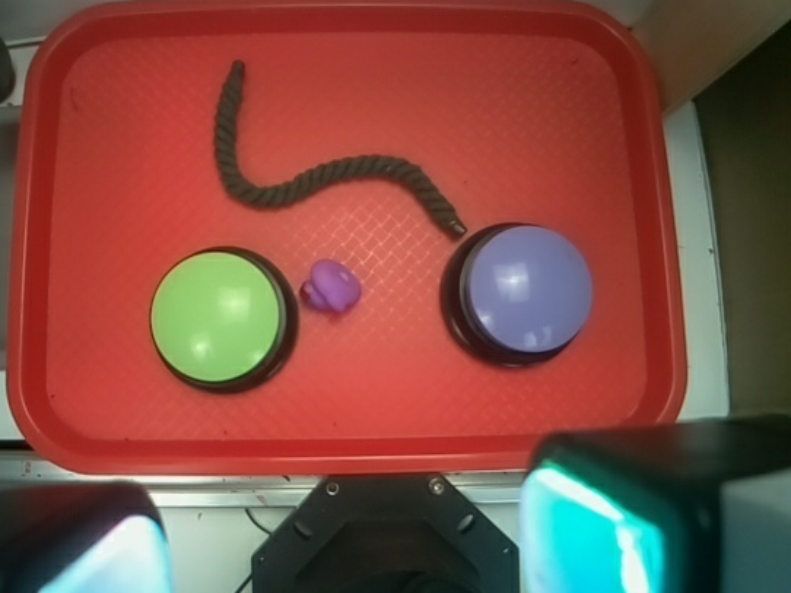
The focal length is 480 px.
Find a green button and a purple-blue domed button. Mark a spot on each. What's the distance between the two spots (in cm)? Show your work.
Green button: at (213, 317), depth ≈ 26.5 cm
Purple-blue domed button: at (524, 289), depth ≈ 26.5 cm
Gap across the image ≈ 17.2 cm
Depth gap = 26.5 - 26.5 = 0.0 cm
Straight-line distance = √(gap across the image² + depth gap²) = √(17.2² + 0.0²) = 17.2 cm
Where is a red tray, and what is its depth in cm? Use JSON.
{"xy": [606, 157], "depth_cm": 31.3}
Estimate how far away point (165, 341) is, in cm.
26.7
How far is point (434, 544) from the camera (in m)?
0.254
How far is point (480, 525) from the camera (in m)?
0.279
